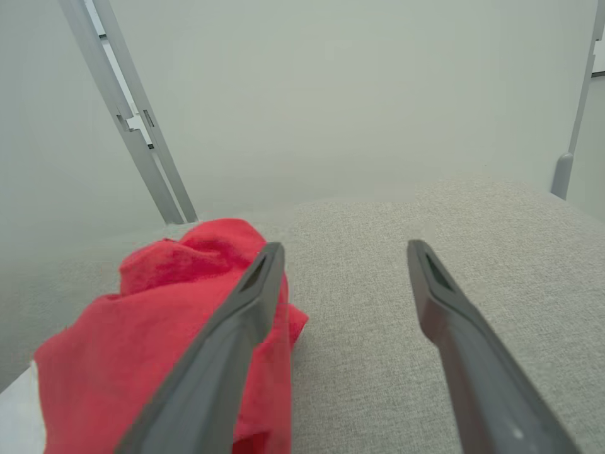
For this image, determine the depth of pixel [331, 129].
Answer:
I'd estimate 0.70 metres.
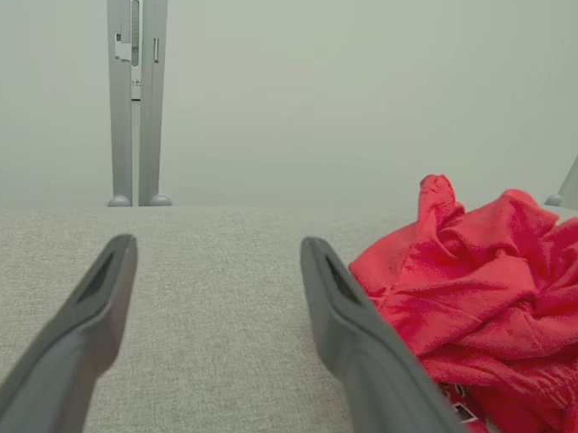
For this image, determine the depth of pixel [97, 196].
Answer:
I'd estimate 0.68 metres.
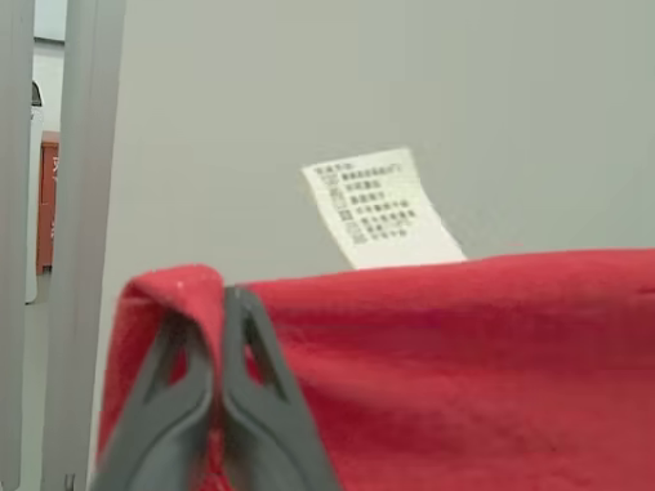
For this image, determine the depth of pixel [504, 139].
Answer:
I'd estimate 0.63 metres.
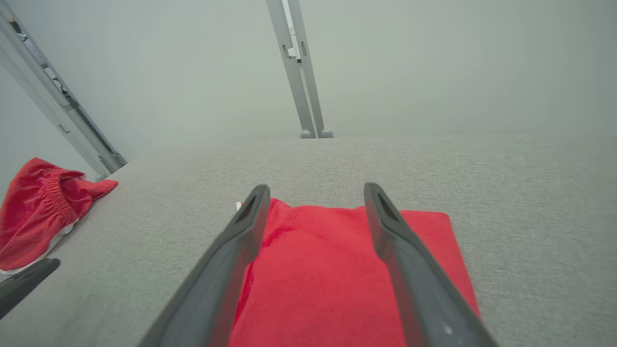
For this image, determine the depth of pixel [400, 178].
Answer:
I'd estimate 0.32 metres.
